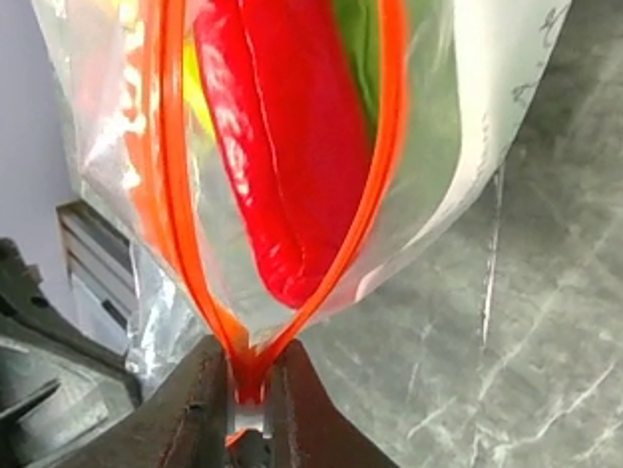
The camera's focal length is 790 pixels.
If I'm looking through this camera, how far away is the spot at pixel [305, 395]? Report lengths in millimeters. Answer in a sentence. Answer: Seen from the camera, the spot at pixel [305, 395] lies at a depth of 110 mm.
From the spot at pixel [8, 399], how far is the spot at pixel [620, 239]? Report lengths in millimeters. Answer in a sentence. Answer: The straight-line distance between the spot at pixel [8, 399] and the spot at pixel [620, 239] is 216 mm.
Please tell me the depth of the spot at pixel [8, 399] as seen from the camera. Report lengths in millimeters. Answer in a sentence. Answer: The depth at the spot at pixel [8, 399] is 277 mm.
What's the camera's distance to the spot at pixel [472, 104]? Report lengths in millimeters. Answer in a sentence. Answer: From the viewpoint of this photo, the spot at pixel [472, 104] is 143 mm away.
If you stretched a string from the spot at pixel [415, 409] straight to the spot at pixel [305, 395], how long would it be? Report lengths in millimeters. Answer in a sentence. Answer: The real-world distance between the spot at pixel [415, 409] and the spot at pixel [305, 395] is approximately 271 mm.
Find the depth of the spot at pixel [74, 273]. Report lengths in millimeters. Answer in a sentence. Answer: The camera sees the spot at pixel [74, 273] at a depth of 792 mm.
